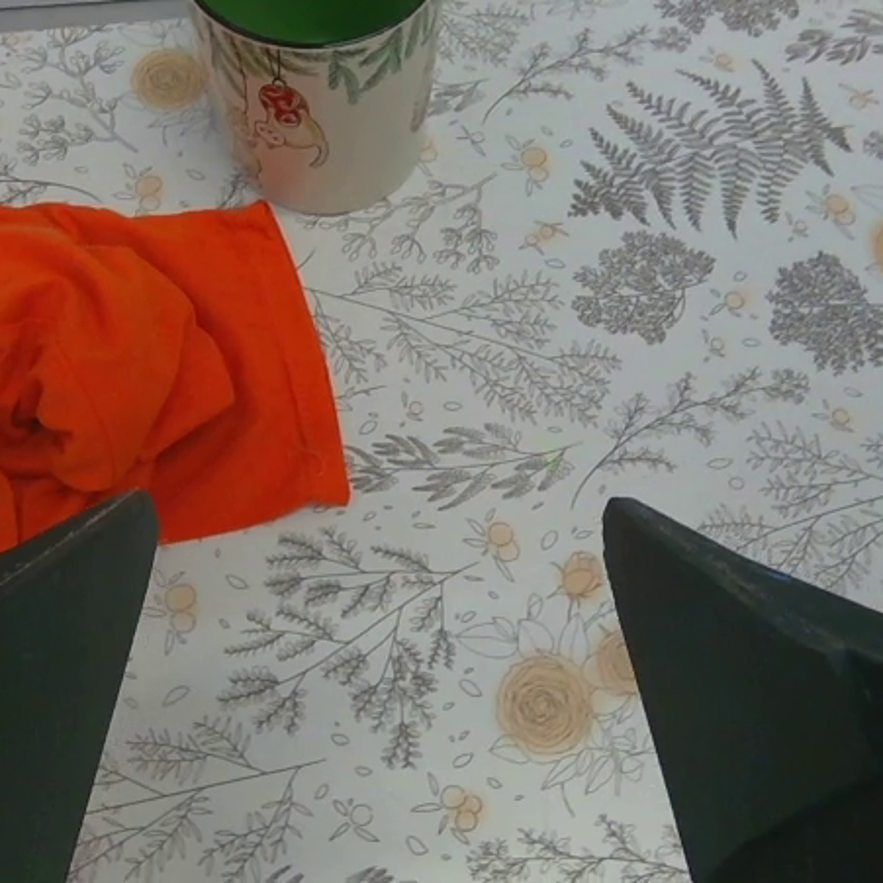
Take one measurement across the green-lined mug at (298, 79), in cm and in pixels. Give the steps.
True size ≈ 8.9 cm
Endpoints: (214, 79), (431, 79)
Size in pixels = 431 - 214 = 217 px
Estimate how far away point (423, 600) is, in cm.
32.4
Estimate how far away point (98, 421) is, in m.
0.298
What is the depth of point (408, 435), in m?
0.346
